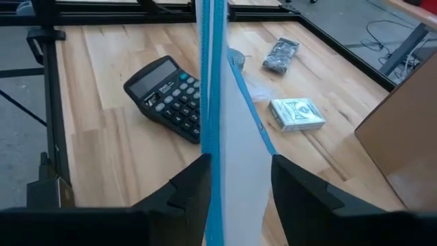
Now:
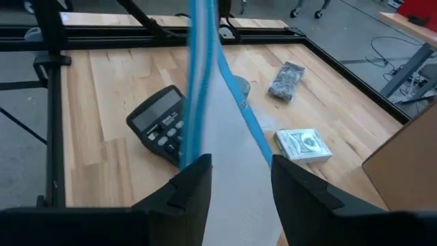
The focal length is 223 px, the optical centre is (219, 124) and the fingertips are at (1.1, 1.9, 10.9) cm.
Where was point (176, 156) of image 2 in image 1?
[174, 121]
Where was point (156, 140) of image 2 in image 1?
[153, 106]
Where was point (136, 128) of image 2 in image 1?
[134, 95]
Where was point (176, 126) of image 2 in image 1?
[173, 94]
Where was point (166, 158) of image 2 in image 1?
[164, 125]
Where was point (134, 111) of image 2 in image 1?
[131, 78]
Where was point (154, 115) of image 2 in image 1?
[151, 83]
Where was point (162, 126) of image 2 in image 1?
[159, 93]
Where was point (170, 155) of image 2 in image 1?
[168, 120]
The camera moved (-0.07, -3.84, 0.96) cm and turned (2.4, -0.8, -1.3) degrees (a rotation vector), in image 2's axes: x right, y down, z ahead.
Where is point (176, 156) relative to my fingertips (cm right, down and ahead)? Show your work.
Match in image 1: (174, 121)
Lens distortion: small
Without the rotation = (174, 121) rotated by (-2.4, 0.8, 1.3) degrees = (177, 129)
Shift in y = 129 − 156 = -27 px
Pixels from centre = 129 − 124 = 5 px
Depth = (focal length × move down − pixels from centre × move ahead) ÷ shift = (223 × (-3.84) − 5 × 0.96) ÷ (-27) = (-856.32 − 4.8) ÷ (-27) = -861.12 ÷ (-27) = 31.9 cm
Right of the camera = (x − centre x) × depth ÷ focal length = (176 − 219) × 31.9 ÷ 223 = -6.2 cm
Down from the camera = (y − centre y) × depth ÷ focal length = (156 − 124) × 31.9 ÷ 223 = 4.6 cm
From the fingertips = (right, down, depth) − fingertips = (-6.2, 4.6, 31.9) − (1.1, 1.9, 10.9) = (-7.3, 2.7, 21.0) cm
If I closed now, would that point be between the fingertips? no
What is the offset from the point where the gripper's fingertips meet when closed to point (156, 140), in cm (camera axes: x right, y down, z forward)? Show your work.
Match in image 1: (153, 106)
Lens distortion: small
Without the rotation = (153, 106) rotated by (-2.4, 0.8, 1.3) degrees = (157, 114)
Shift in y = 114 − 140 = -26 px
Pixels from centre = 114 − 124 = -10 px
Depth = (focal length × move down − pixels from centre × move ahead) ÷ shift = (223 × (-3.84) − (-10) × 0.96) ÷ (-26) = (-856.32 − (-9.6)) ÷ (-26) = -846.72 ÷ (-26) = 32.6 cm
Right of the camera ≈ -9.4 cm
Down from the camera ≈ 2.3 cm
From the fingertips = (right, down, depth) − fingertips = (-9.4, 2.3, 32.6) − (1.1, 1.9, 10.9) = (-10.5, 0.4, 21.7) cm
If I closed now, would that point be between the fingertips? no
